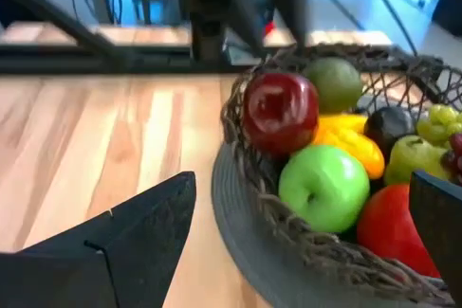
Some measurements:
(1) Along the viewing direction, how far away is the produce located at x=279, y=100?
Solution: 28.0 centimeters
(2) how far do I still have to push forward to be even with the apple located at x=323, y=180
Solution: 13.0 centimeters
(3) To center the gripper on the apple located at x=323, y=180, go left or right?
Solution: right
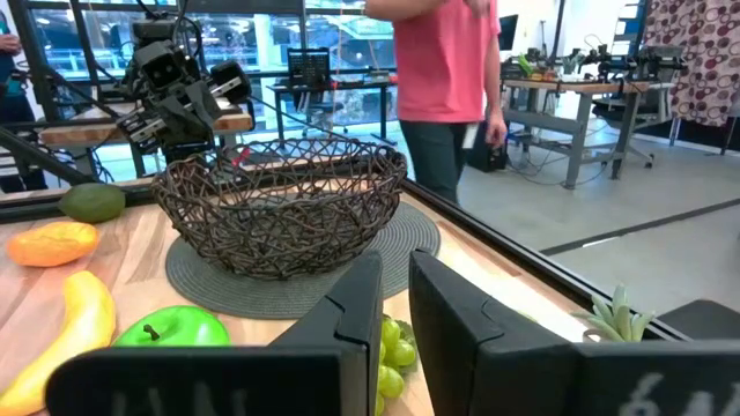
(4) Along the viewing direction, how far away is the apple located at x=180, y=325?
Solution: 25.2 centimeters
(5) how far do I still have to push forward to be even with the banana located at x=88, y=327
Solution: 16.3 centimeters
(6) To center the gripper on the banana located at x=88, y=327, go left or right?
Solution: left
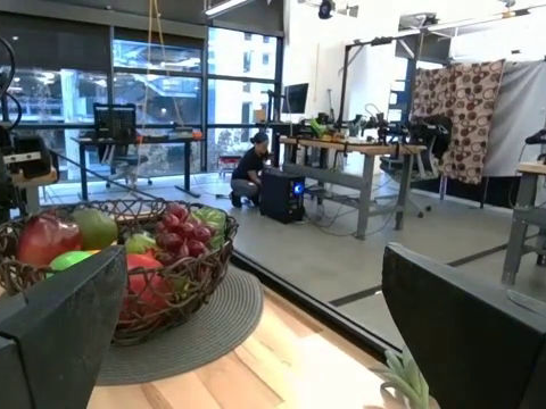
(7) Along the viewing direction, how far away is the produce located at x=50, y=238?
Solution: 45.6 centimeters
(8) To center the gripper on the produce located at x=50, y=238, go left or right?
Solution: left
